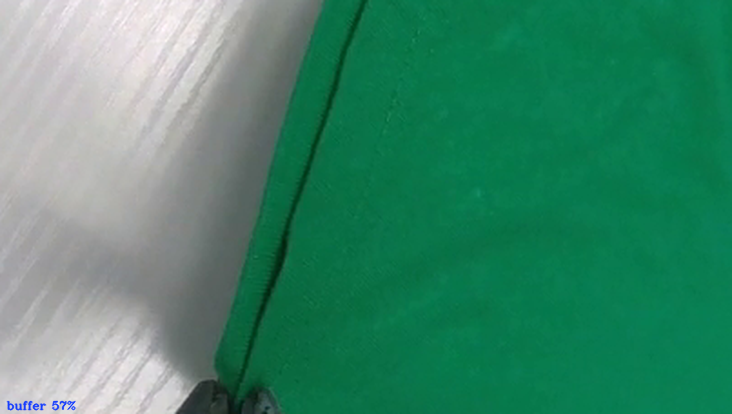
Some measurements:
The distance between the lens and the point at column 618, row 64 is 7.0 inches.
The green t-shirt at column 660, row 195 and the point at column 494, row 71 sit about 2.1 inches from each other.
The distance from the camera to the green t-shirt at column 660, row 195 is 7.5 inches.
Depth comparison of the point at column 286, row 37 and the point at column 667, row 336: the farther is the point at column 667, row 336.
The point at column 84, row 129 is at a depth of 6.0 inches.
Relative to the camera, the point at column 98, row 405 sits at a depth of 6.6 inches.
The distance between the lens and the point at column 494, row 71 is 6.7 inches.
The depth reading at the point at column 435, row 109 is 6.6 inches.
